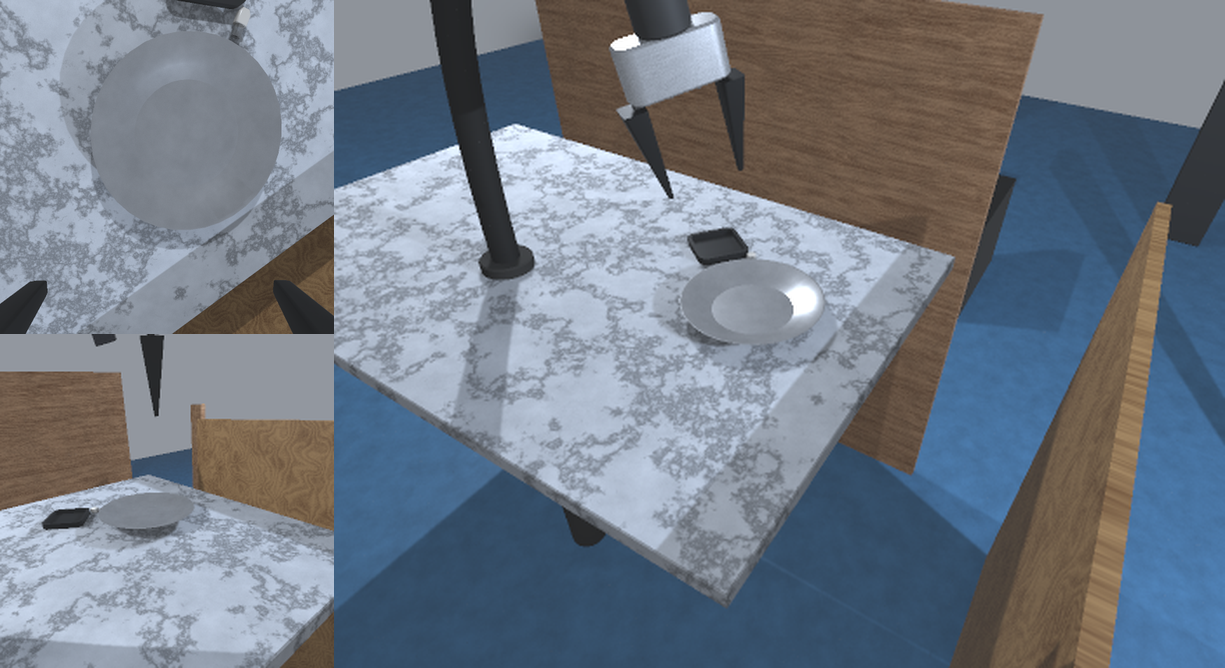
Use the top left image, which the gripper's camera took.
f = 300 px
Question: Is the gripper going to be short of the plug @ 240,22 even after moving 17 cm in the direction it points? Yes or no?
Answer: yes

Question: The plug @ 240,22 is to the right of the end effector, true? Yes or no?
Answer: yes

